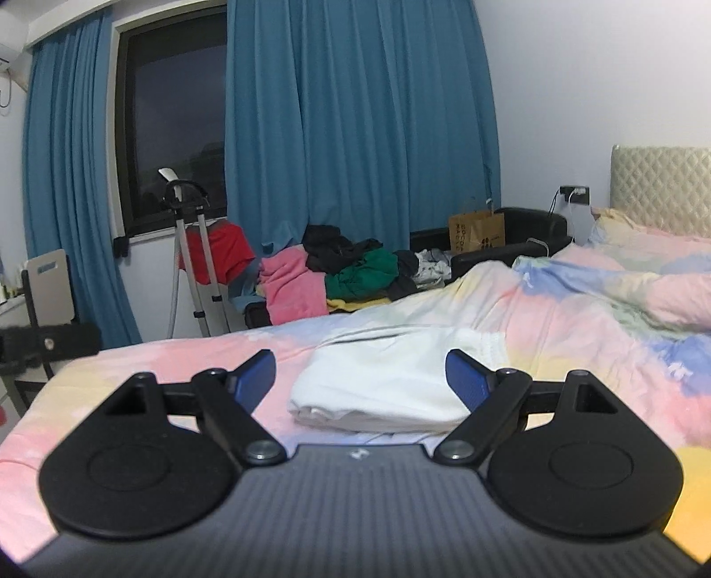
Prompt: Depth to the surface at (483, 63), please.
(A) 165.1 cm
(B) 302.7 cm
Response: A

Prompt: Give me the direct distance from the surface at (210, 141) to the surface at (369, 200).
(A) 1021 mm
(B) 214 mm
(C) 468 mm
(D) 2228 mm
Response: A

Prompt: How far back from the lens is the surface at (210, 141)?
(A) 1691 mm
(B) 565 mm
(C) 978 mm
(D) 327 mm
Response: A

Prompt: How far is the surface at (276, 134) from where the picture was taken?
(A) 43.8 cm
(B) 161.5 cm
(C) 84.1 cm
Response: B

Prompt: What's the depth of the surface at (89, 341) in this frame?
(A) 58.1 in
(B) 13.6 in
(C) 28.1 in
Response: A

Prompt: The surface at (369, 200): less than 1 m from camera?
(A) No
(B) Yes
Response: A

